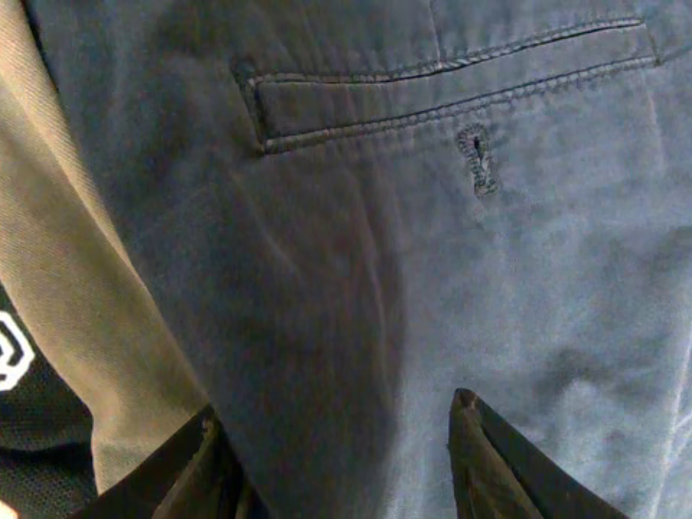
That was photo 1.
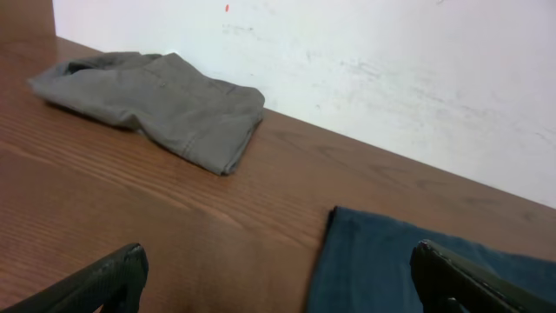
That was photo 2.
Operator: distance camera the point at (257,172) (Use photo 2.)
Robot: 413 mm
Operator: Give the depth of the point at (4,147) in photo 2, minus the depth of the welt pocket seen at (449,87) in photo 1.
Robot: 185 mm
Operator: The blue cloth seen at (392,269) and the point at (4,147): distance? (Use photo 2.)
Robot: 460 mm
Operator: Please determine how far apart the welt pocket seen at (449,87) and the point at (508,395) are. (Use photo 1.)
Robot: 86 mm
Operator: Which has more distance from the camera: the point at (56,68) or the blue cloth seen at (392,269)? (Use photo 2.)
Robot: the point at (56,68)
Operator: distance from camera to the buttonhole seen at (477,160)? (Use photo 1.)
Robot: 127 mm
